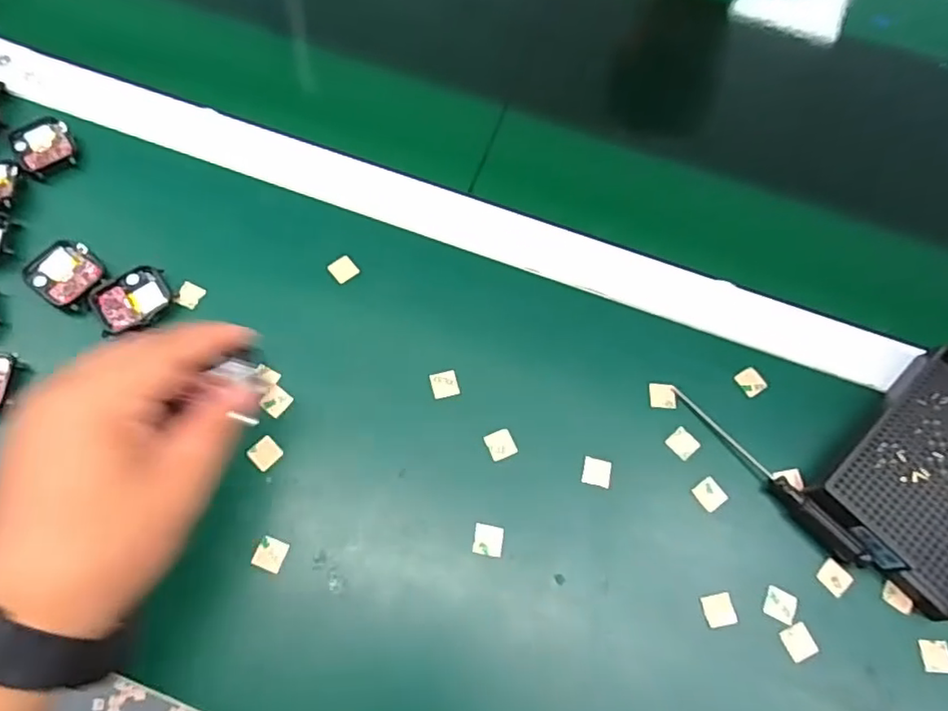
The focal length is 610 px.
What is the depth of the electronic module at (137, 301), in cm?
37.4
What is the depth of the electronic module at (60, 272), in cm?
37.6
